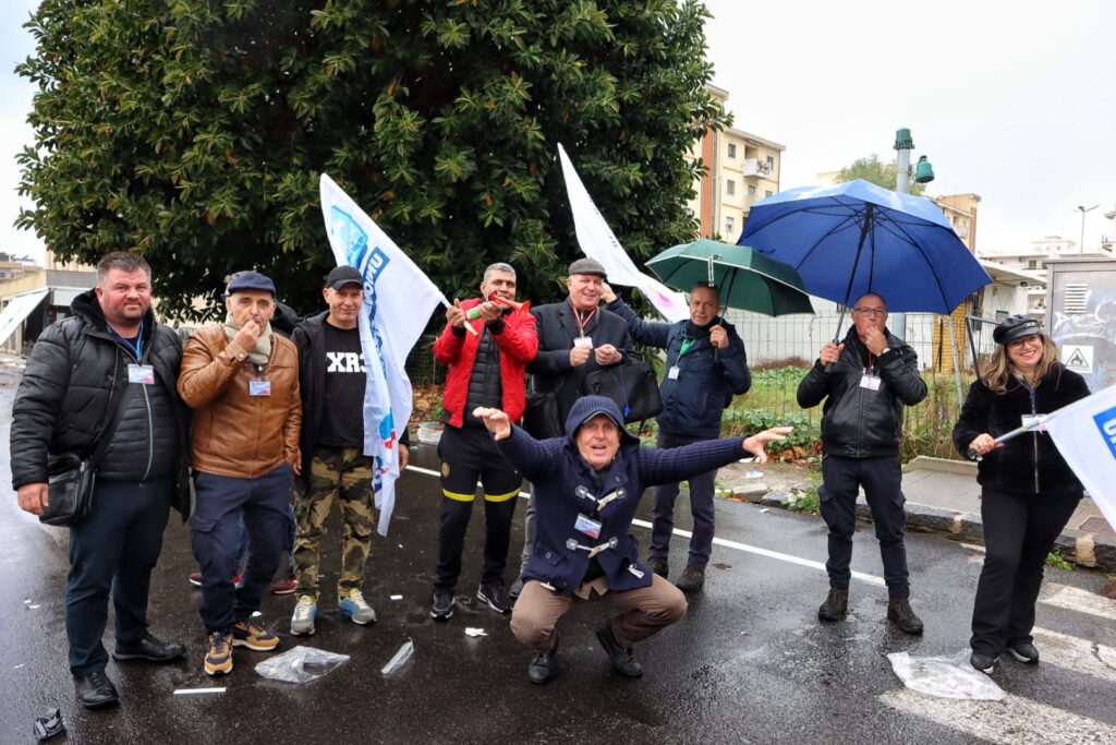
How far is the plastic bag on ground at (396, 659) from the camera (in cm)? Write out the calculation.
Opposite edges: (412, 641), (383, 675)
True span ~ 23.8 cm
Apparent span = sqrt((412 - 383)**2 + (675 - 641)**2) = 45 px
Focal length ~ 760 px
Depth = focal length * true span / apparent span = 760 * 23.8 / 45 = 402.0 cm
